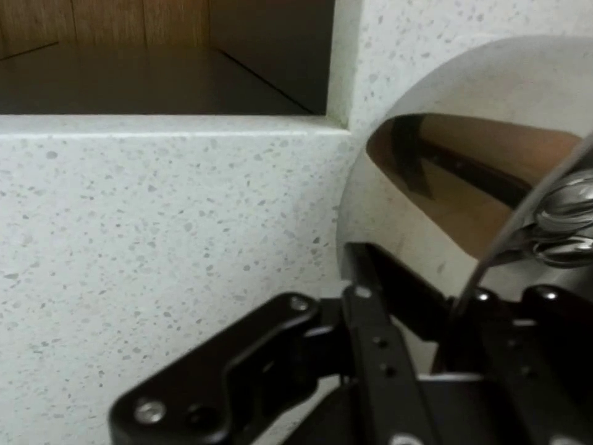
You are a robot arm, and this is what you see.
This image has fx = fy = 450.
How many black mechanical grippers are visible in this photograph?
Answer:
There is one black mechanical gripper visible.
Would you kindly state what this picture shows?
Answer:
The picture shows a black mechanical gripper at the rim of a rounded, reflective metal vessel, beside a pale speckled surface with a dark recess backed by brown wood-like panels.
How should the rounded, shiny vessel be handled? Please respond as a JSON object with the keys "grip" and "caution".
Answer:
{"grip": "Hold the rim firmly and keep the vessel steady.", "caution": "Avoid tilting it abruptly, as its smooth surface may slip and its contents may shift."}
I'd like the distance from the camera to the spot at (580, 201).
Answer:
Approximately 22.6 centimeters.
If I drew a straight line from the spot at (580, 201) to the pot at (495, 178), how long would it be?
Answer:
Approximately 12.8 centimeters.
